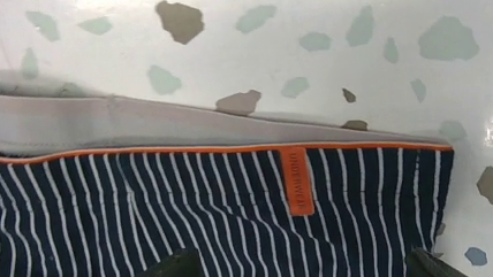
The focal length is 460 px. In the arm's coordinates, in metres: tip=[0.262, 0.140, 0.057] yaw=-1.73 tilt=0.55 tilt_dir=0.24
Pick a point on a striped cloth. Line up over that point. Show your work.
Striped cloth: at (33, 236)
Where the gripper would land: (324, 213)
Error right in the picture: about -0.131 m
Error up in the picture: about -0.017 m
Picture right, in the arm's axes = (cos(yaw), sin(yaw)) = (cos(-1.73), sin(-1.73)) = (-0.159, -0.987)
Picture up, in the arm's axes = (-sin(yaw), cos(yaw)) = (0.987, -0.159)
Move = error right * picture right + error up * picture up = -0.131 * (-0.159, -0.987) + (-0.017) * (0.987, -0.159) = (0.004, 0.132) m
Goal = tip + move = (0.262, 0.140) + (0.004, 0.132) = (0.266, 0.272) m
Distance to move = sqrt(0.004^2 + 0.132^2) = 0.132 m
Lined up before the move (within 0.02 m)? 0.132 >= 0.02, so no
